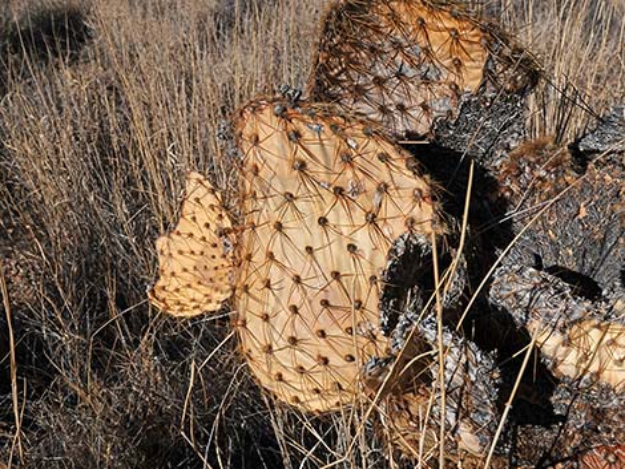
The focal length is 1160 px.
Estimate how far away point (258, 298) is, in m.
0.874
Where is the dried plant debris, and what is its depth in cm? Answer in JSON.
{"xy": [302, 246], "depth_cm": 86.8}
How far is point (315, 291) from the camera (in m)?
0.869
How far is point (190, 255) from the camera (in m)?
1.041
